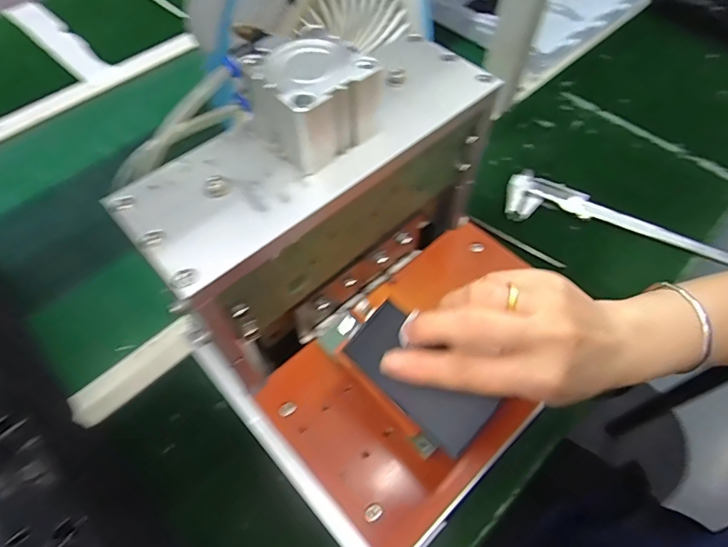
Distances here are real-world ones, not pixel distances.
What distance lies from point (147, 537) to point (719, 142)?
89.7 cm

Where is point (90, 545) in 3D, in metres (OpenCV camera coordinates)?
(-0.145, 0.144, 0.236)

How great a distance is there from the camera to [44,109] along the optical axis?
0.636 metres

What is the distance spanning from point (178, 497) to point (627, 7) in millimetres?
922

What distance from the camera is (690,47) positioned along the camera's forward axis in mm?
729

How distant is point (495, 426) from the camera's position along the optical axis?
298mm

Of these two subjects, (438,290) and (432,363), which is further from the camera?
(438,290)

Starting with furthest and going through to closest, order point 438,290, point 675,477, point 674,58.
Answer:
point 675,477 > point 674,58 > point 438,290

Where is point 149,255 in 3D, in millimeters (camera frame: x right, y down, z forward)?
(-101, -8, 212)

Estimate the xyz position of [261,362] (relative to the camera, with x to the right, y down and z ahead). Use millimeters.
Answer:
(-75, 65, 330)

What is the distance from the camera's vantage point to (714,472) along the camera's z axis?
0.967 metres

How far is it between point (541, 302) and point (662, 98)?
69.5cm

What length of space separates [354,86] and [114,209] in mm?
134

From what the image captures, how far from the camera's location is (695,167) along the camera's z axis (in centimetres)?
59.6

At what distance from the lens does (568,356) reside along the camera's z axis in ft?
0.732

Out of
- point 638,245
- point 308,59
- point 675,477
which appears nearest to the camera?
point 308,59

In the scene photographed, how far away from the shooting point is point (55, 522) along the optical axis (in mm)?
237

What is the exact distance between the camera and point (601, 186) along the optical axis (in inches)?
24.52

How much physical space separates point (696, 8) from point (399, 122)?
32.01 inches

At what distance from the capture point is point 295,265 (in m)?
0.255

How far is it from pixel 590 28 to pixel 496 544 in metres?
0.722
